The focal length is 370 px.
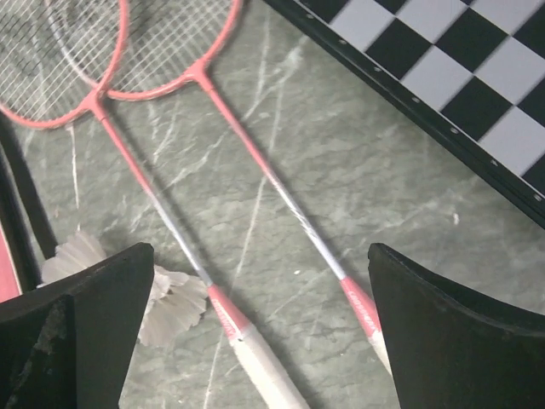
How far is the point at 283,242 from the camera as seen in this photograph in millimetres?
310

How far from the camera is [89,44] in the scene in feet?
1.206

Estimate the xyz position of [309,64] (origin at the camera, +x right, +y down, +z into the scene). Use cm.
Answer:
(3.1, -11.9, 31.3)

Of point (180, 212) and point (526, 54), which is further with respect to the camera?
point (180, 212)

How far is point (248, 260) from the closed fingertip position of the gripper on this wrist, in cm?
17.1

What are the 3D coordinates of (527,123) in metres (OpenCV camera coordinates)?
(0.176, -0.056, 0.252)

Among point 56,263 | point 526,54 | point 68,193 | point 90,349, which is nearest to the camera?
point 90,349

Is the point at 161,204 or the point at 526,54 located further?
the point at 161,204

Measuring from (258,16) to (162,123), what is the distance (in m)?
0.130

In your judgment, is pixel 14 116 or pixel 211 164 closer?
pixel 211 164

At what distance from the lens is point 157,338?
0.298 metres

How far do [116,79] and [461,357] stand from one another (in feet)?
1.228

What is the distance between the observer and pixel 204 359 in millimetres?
321

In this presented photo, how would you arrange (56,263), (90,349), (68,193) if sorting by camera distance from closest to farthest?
(90,349)
(56,263)
(68,193)

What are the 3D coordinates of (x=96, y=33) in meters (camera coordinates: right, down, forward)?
(-0.176, -0.171, 0.367)

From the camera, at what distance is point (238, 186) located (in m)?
0.323

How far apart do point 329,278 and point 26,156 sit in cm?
33.1

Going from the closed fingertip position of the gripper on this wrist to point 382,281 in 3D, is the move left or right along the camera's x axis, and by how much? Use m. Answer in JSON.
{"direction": "right", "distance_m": 0.044}

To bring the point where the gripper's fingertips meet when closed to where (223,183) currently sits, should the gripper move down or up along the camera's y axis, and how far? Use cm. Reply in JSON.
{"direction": "up", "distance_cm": 3.6}

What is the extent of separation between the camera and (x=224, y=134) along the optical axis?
329mm

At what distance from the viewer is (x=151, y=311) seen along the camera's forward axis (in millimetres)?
290

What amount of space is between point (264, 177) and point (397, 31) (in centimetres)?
15.3

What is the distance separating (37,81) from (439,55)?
0.385m

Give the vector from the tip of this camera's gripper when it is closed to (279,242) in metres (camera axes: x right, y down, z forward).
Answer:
(0.012, 0.014, 0.162)

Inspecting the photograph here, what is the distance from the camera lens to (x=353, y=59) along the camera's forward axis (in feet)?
0.930

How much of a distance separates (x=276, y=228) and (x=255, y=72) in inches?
5.44

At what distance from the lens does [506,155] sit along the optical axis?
255mm
